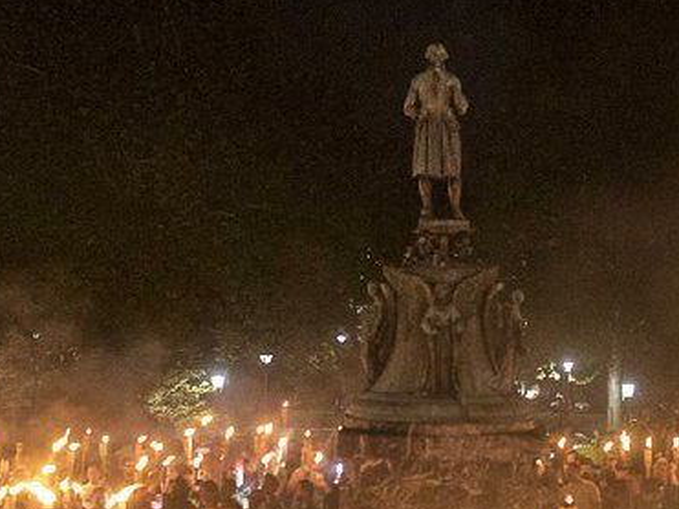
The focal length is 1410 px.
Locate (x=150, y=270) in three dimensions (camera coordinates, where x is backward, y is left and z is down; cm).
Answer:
(-3091, 406, 35)

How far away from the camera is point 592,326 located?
33.8m

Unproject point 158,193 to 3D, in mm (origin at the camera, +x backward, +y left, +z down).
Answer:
(-30008, 3775, -1273)

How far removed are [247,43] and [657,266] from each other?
1079 cm

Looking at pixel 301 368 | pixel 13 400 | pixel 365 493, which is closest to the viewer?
pixel 365 493

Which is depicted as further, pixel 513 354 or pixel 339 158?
pixel 339 158

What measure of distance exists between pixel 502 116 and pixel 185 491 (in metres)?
19.2

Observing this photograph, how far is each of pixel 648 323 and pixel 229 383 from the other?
15075mm

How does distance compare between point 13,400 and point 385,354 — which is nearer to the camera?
point 385,354

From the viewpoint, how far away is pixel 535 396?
39.0 metres

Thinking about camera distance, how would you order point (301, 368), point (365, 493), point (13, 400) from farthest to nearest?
point (301, 368) → point (13, 400) → point (365, 493)

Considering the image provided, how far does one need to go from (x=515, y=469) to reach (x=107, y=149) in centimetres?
1691

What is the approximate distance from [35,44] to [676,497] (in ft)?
61.8

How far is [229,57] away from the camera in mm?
30579

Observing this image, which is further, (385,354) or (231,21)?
(231,21)

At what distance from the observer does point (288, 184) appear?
31324mm

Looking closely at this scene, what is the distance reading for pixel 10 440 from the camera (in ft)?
91.7

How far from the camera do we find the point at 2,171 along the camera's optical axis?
31221 millimetres

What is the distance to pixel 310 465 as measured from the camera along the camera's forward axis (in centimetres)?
1679

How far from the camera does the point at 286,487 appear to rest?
16191 mm

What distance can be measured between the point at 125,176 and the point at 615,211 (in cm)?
1118

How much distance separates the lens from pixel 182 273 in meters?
31.2

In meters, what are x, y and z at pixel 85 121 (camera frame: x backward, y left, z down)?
(-30.32, 5.32, -2.78)
